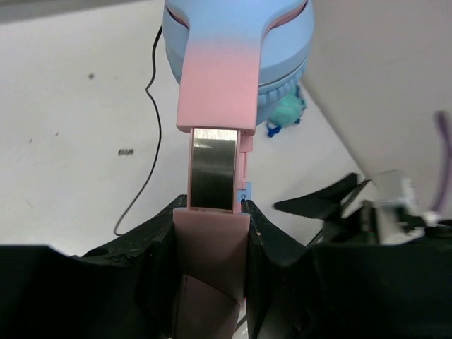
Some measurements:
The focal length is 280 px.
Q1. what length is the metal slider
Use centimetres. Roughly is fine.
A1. 3 centimeters

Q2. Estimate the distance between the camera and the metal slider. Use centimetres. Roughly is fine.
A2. 10 centimeters

